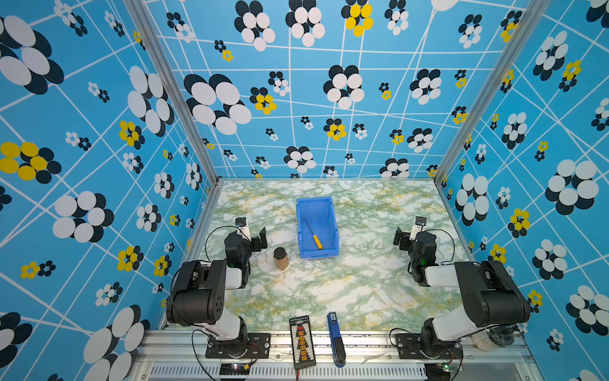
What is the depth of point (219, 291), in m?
0.48
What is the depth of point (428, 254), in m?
0.73
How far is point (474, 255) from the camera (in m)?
0.99
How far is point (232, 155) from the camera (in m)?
1.16
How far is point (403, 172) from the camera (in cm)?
124.0
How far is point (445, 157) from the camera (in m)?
1.14
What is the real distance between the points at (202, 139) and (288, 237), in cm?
60.0
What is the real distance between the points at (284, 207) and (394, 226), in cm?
51.2
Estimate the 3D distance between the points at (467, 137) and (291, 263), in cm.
93.1
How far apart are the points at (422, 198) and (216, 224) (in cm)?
98.9
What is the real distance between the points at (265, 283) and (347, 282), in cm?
31.2
